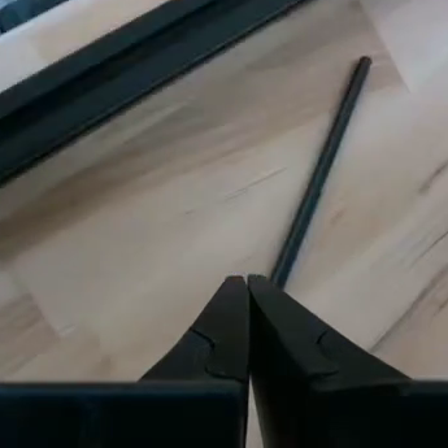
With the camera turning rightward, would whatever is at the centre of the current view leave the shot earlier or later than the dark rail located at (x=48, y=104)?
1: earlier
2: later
2
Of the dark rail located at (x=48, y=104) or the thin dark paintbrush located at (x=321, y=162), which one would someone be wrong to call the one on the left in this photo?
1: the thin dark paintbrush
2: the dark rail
1
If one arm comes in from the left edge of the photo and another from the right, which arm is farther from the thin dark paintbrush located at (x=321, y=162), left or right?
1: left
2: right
1
